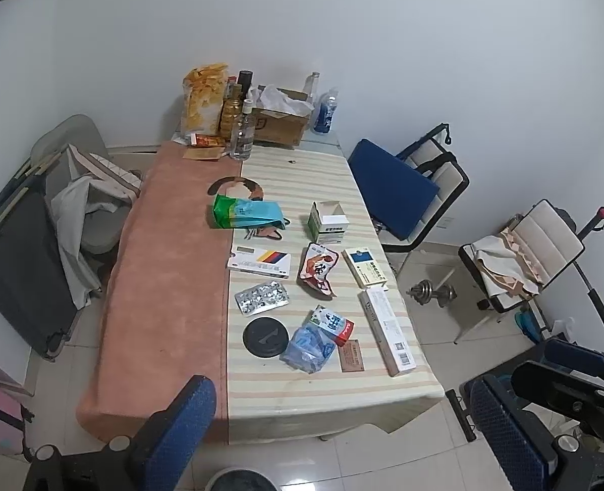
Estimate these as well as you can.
What's the depth to point (x=93, y=342)?
about 1.184 metres
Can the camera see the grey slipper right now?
no
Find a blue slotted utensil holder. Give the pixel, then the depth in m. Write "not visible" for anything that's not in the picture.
not visible
Could you estimate how far point (x=256, y=69) is from the camera?
about 1.150 metres
